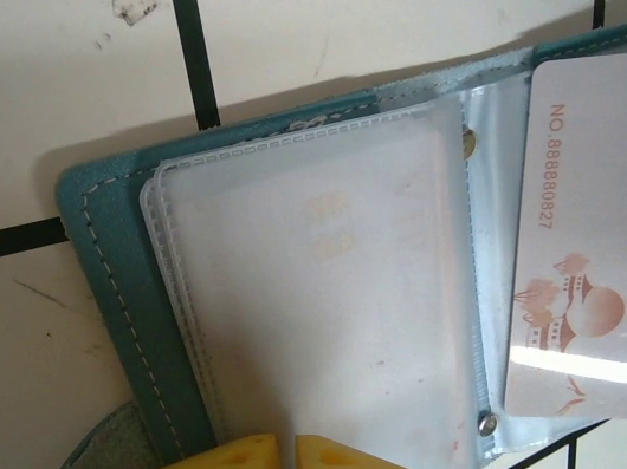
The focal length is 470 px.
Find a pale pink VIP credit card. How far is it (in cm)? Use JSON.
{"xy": [583, 310], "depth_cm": 10.9}
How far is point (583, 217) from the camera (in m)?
0.103
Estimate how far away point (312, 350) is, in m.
0.089
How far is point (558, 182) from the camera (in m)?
0.102
